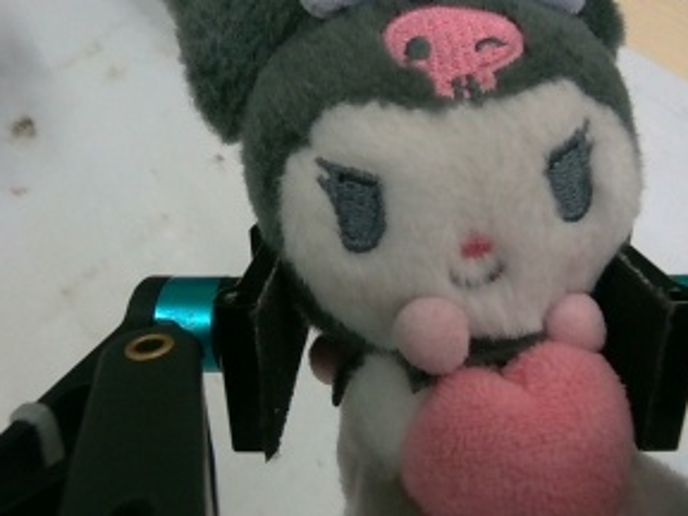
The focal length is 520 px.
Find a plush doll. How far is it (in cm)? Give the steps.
Pixel: (402, 72)
Edges: (278, 252), (638, 194)
Apparent size = √((638 - 278)² + (252 - 194)²) = 365 px
Physical size ≈ 5.1 cm
Depth = focal length · physical size / apparent size = 520 · 5.1 / 365 = 7.3 cm
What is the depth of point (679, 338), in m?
0.07
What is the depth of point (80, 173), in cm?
34.2
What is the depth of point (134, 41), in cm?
39.6
